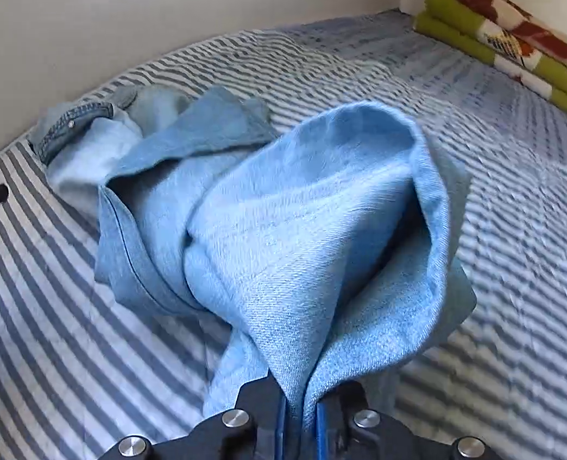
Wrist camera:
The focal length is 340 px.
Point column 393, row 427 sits 6.5cm from the camera.
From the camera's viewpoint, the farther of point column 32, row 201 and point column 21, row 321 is point column 32, row 201.
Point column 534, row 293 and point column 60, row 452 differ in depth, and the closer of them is point column 60, row 452.
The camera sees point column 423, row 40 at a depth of 94.3cm.
